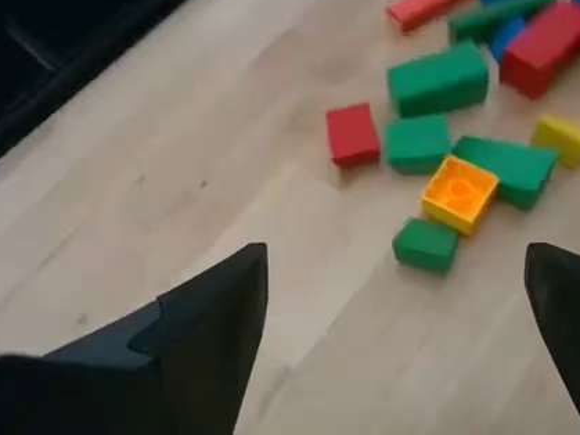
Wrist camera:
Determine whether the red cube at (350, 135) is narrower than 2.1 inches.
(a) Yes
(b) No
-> (a) Yes
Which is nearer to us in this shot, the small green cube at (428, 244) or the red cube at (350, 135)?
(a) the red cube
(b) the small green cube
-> (b) the small green cube
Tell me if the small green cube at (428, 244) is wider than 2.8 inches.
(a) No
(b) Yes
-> (a) No
